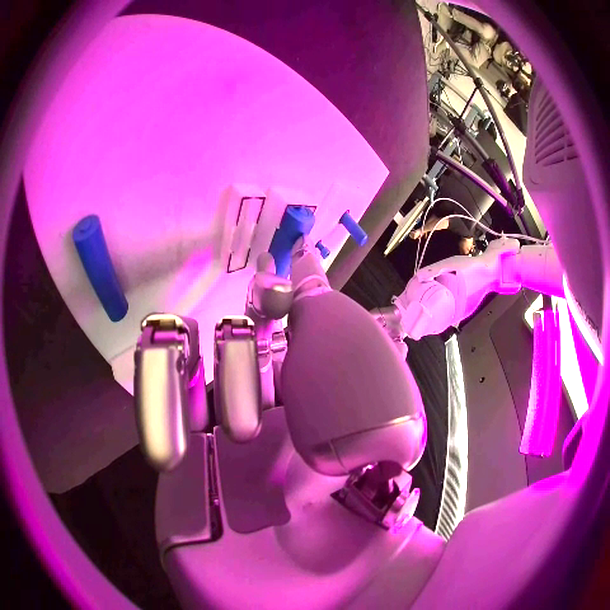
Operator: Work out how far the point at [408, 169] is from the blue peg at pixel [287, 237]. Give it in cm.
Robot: 38.8
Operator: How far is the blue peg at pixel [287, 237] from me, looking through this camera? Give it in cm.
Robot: 12.4
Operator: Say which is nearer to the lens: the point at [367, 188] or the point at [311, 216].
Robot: point at [311, 216]
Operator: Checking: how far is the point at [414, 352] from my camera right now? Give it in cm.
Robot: 175.7
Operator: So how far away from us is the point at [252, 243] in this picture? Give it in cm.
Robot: 12.6
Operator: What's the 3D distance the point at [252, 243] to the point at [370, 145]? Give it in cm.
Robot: 16.5
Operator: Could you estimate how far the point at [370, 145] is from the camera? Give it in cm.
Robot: 15.6
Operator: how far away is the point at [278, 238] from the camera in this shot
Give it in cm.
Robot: 12.6
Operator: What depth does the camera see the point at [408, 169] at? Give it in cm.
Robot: 30.8
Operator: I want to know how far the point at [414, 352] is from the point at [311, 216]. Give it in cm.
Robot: 219.2
